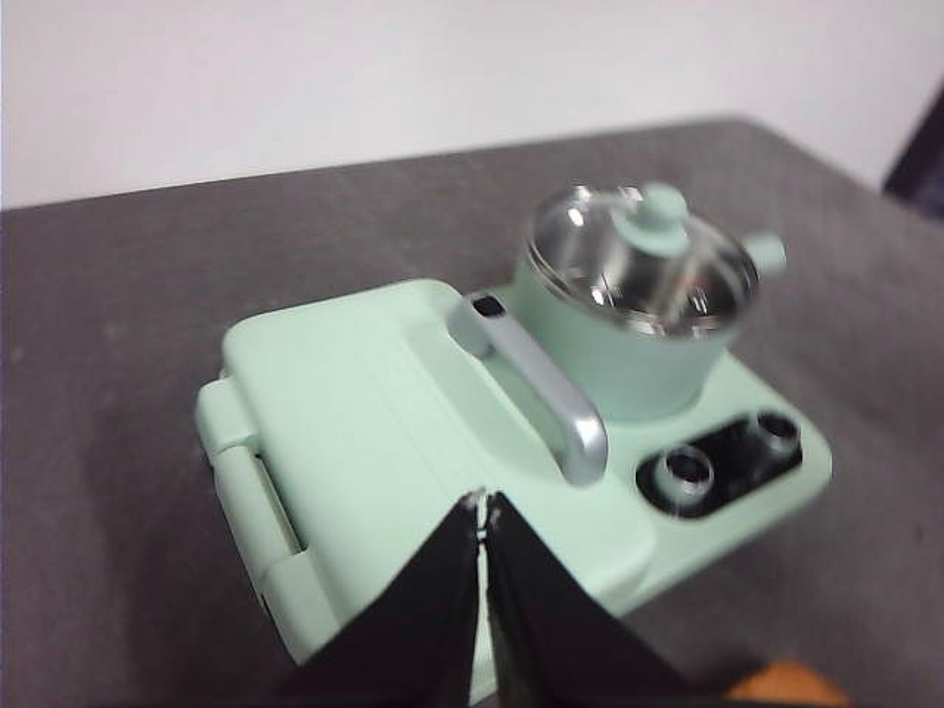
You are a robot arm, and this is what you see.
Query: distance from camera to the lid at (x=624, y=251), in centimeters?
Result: 43.1 centimeters
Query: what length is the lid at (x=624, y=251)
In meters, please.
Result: 0.150 meters
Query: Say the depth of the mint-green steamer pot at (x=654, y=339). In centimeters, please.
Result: 39.3 centimeters
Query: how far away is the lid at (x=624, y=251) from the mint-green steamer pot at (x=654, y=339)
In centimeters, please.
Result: 7.0 centimeters
